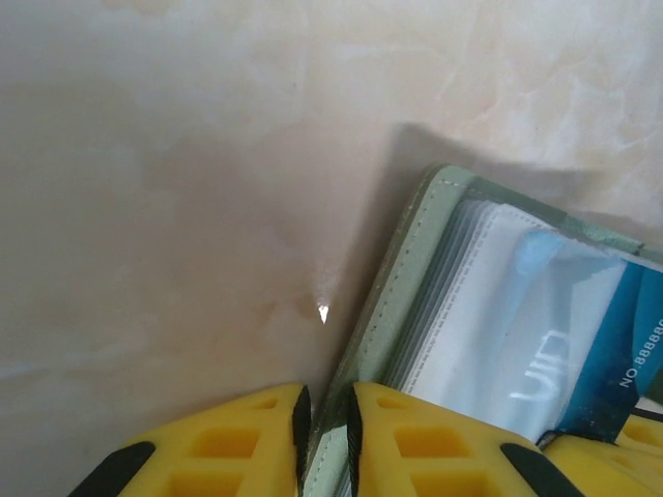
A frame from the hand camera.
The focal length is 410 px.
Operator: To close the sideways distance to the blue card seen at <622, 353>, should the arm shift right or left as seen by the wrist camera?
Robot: right
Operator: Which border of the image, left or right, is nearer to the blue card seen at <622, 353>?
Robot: right
